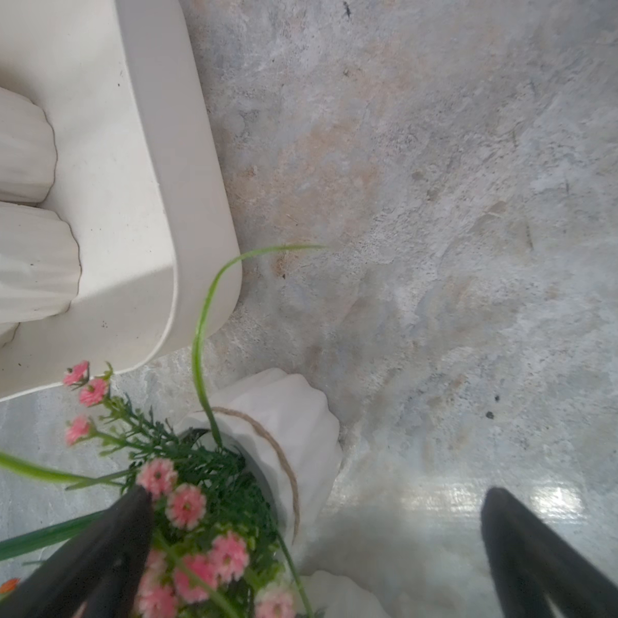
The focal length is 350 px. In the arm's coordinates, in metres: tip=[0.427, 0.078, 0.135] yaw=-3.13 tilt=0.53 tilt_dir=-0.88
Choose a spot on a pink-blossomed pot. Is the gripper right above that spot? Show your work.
Pink-blossomed pot: pixel (283, 406)
Going straight down, the gripper lands at: (396, 383)
Error right in the image ≈ -0.055 m
Error up in the image ≈ -0.006 m
Image right, in the arm's axes = (cos(yaw), sin(yaw)) = (cos(-3.13), sin(-3.13)) = (-1.000, -0.012)
Image up, in the arm's axes = (-sin(yaw), cos(yaw)) = (0.012, -1.000)
Move = error right × image right + error up × image up = -0.055 × (-1.000, -0.012) + (-0.006) × (0.012, -1.000) = (0.055, 0.007) m
Target = tip + move = (0.427, 0.078) + (0.055, 0.007) = (0.482, 0.085) m
Length of the move = √(0.055² + 0.007²) = 0.055 m
Lined up (within 0.02 m)? 0.055 ≥ 0.02, so no
